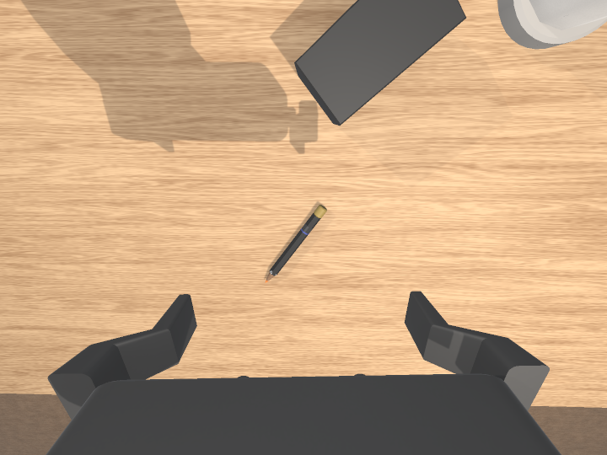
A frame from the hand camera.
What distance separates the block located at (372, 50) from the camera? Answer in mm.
Around 168 mm.
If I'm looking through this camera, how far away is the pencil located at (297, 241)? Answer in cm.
28.3 cm.
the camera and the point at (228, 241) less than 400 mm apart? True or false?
true
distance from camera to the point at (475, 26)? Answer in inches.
Somewhere near 8.4 in.
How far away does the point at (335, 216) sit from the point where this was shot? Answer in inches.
Its depth is about 11.1 in.
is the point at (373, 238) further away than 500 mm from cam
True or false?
false
